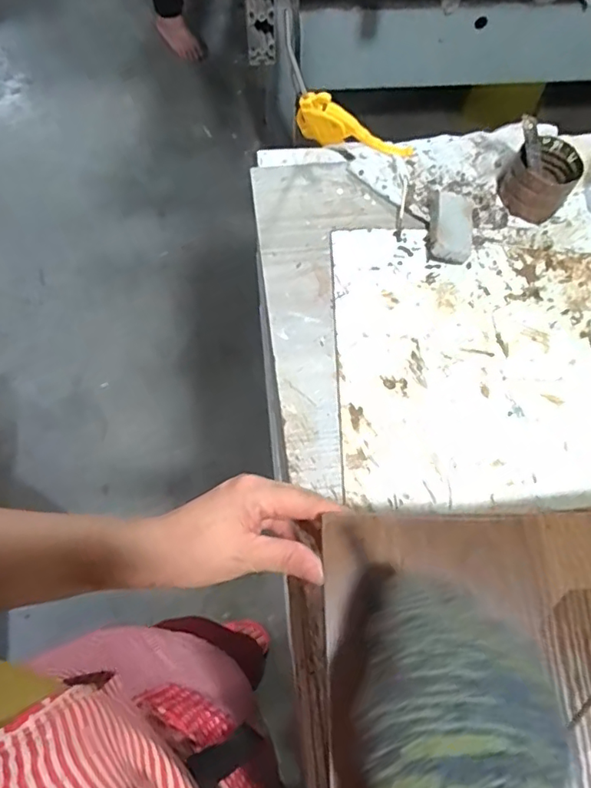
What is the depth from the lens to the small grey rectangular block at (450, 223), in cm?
53.6
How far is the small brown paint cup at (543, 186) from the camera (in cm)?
55.0
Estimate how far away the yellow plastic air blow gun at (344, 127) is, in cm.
59.4
